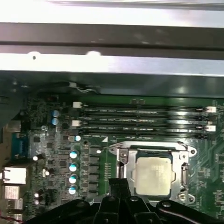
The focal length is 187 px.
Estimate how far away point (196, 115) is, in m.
0.21
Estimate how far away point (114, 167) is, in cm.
21.8
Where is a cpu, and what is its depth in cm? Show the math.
Pixel: (154, 175)
Edges: (133, 176), (171, 176)
Apparent size = 171 − 133 = 38 px
Real size ≈ 4.3 cm
Depth = focal length × real size / apparent size = 187 × 4.3 / 38 = 21.2 cm
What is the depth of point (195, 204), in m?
0.22
